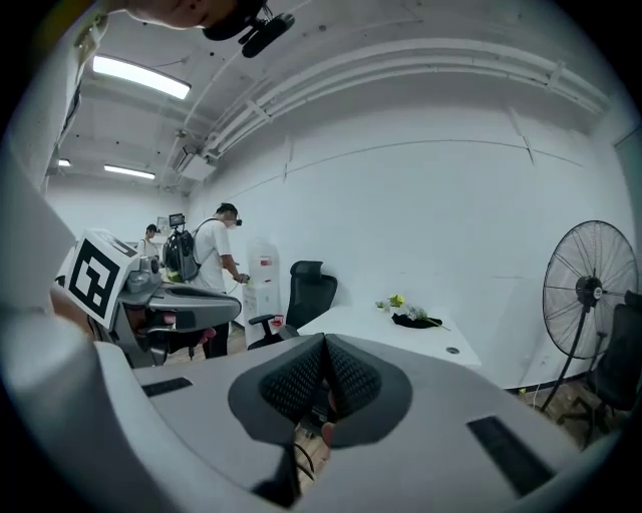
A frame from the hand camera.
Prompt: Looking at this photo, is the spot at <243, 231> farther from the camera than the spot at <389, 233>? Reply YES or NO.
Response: YES.

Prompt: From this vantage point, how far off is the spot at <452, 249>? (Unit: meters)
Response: 1.01

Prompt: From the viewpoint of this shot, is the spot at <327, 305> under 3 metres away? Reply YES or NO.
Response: YES.

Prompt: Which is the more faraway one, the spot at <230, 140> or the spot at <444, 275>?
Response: spot at <230, 140>

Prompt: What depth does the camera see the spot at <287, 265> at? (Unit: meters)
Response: 1.82

